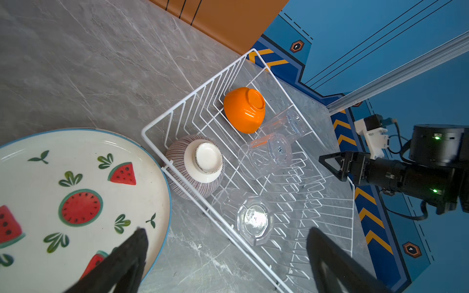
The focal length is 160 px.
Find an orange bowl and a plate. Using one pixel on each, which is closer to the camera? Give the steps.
Orange bowl: at (243, 103), depth ≈ 36.8 cm
Plate: at (85, 188), depth ≈ 20.9 cm
Comparison: 20.9 < 36.8
Closer to the camera: plate
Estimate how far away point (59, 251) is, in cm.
18.0
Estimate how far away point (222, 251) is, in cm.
31.4
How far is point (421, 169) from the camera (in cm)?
29.5
